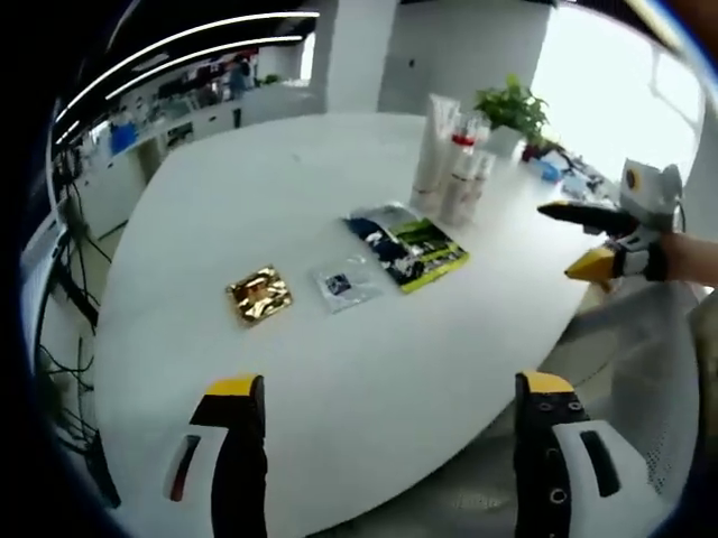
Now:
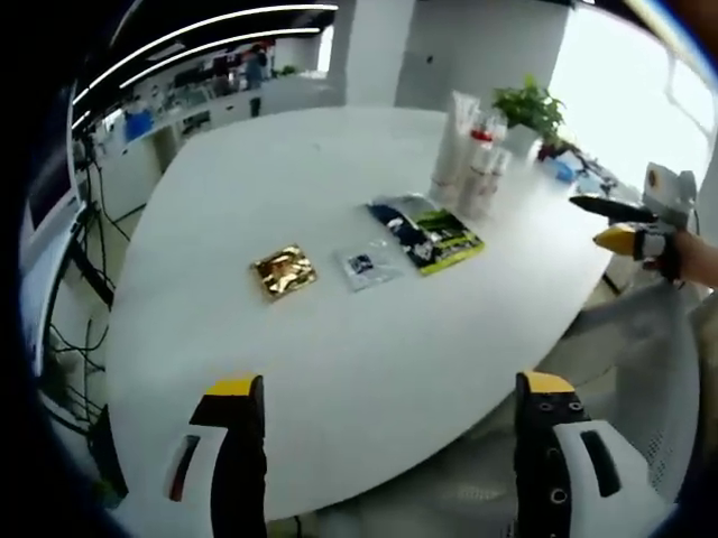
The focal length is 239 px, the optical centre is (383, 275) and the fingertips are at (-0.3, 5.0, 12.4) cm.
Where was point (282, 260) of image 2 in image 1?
[257, 282]
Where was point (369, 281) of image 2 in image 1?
[347, 302]
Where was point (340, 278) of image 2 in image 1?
[317, 300]
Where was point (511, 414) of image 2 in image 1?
[511, 417]
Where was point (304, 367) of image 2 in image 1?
[283, 395]
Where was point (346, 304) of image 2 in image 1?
[323, 326]
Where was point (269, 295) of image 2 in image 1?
[245, 320]
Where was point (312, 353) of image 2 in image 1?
[290, 381]
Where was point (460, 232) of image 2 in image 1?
[443, 243]
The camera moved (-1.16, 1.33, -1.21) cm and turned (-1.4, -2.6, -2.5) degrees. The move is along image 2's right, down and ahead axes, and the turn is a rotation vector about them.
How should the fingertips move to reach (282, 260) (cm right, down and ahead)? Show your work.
Same point in image 1: (257, 282)
Lens distortion: too large to triangulate
Depth ≈ 25.8 cm
Right of the camera ≈ -11.7 cm
Down from the camera ≈ -1.8 cm
From the fingertips = (right, down, depth) - fingertips = (-11.7, -1.8, 25.8) - (-0.3, 5.0, 12.4) = (-11.4, -6.8, 13.4) cm
Would the fingertips close on that exact spot? no
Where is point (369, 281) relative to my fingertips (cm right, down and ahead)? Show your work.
Same point in image 1: (347, 302)
Lens distortion: small
With the camera's turn undone = (347, 302) rotated by (1.4, 2.6, 2.5) degrees = (357, 295)
Parallax in y = 295 - 281 = 14 px
Pixels from centre = 295 - 275 = 20 px
Depth = (focal length * move down - pixels from centre * move ahead) / parallax = (239 * 1.33 - 20 * (-1.21)) / 14 = (317.87 - (-24.2)) / 14 = 342.07 / 14 = 24.4 cm
Right of the camera = (x - centre x) * depth / focal length = (369 - 383) * 24.4 / 239 = -1.4 cm
Down from the camera = (y - centre y) * depth / focal length = (281 - 275) * 24.4 / 239 = 0.6 cm
From the fingertips = (right, down, depth) - fingertips = (-1.4, 0.6, 24.4) - (-0.3, 5.0, 12.4) = (-1.1, -4.4, 12.0) cm
Would the fingertips close on that exact spot? no
